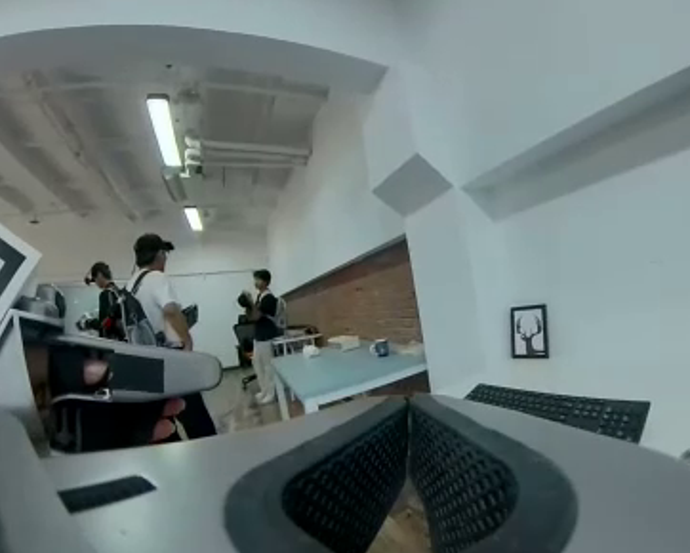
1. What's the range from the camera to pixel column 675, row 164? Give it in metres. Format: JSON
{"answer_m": 0.420}
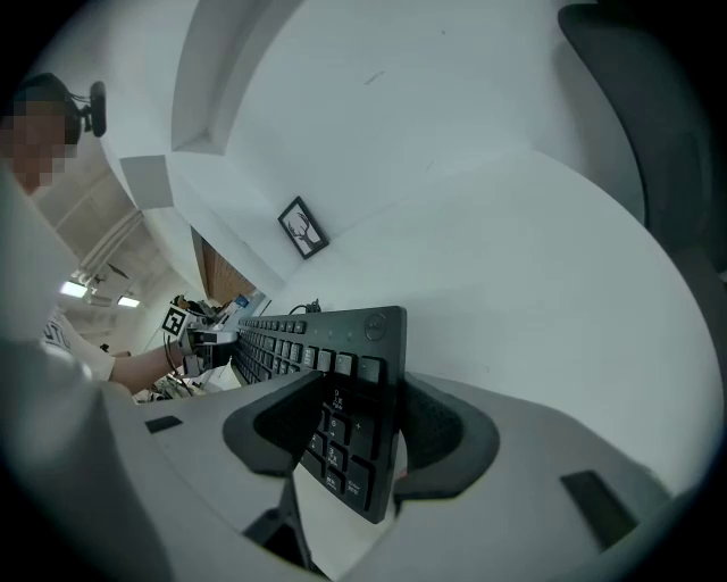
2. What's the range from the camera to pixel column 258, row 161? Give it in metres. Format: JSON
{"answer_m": 0.468}
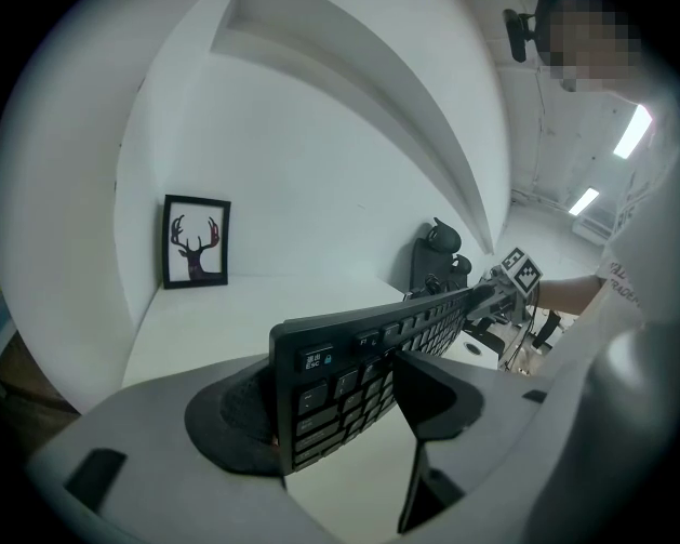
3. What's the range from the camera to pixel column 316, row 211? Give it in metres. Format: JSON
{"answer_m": 0.477}
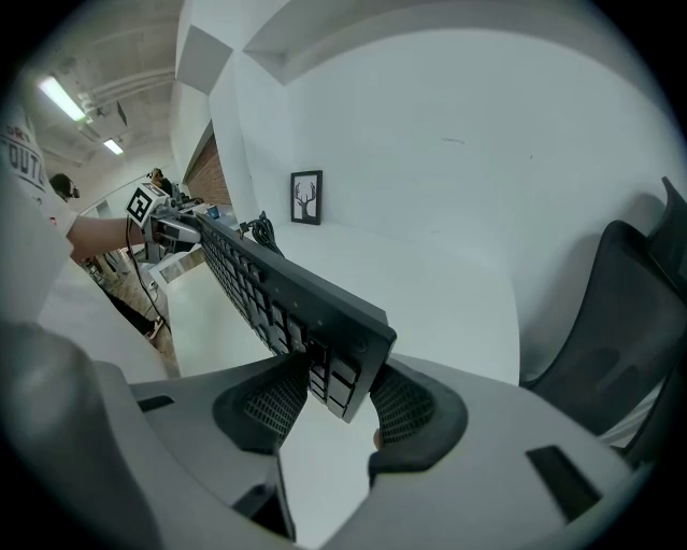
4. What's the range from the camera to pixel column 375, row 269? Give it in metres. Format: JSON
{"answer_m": 0.372}
